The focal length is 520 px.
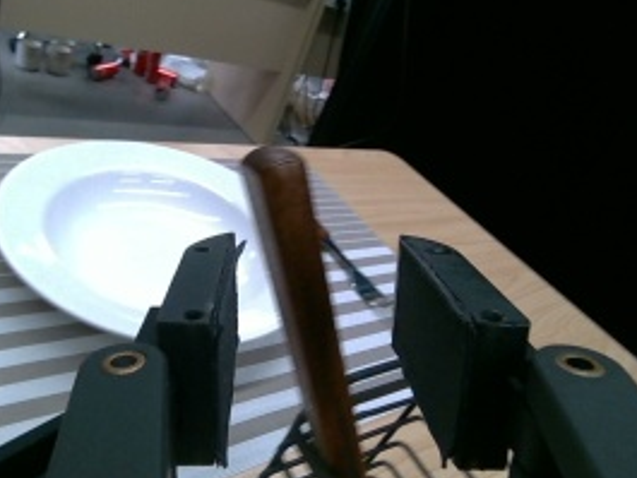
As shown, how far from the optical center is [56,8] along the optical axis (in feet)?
4.547

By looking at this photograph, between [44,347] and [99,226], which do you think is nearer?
[44,347]

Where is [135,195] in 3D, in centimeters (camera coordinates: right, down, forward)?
(-14.0, -3.3, 38.7)

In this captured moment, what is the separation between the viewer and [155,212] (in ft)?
1.282

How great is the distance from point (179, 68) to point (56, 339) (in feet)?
7.544

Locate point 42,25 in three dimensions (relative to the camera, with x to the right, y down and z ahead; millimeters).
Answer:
(-775, -601, 1396)

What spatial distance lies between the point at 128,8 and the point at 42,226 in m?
1.429

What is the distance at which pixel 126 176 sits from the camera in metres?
0.386

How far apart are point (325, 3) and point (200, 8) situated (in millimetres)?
455

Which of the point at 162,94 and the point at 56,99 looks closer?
the point at 56,99

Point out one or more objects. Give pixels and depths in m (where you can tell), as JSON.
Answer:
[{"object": "brown handle", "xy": [308, 323]}, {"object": "plate", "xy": [109, 224], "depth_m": 0.361}]

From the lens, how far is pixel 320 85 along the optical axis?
7.461 feet

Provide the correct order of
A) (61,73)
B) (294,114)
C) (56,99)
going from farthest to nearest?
1. (294,114)
2. (61,73)
3. (56,99)

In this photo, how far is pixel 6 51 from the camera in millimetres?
1929

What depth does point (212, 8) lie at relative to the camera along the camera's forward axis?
1643 millimetres

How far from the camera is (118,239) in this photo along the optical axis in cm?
35.5

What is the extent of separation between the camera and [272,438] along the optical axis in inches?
11.26

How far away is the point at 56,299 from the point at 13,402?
0.176 feet
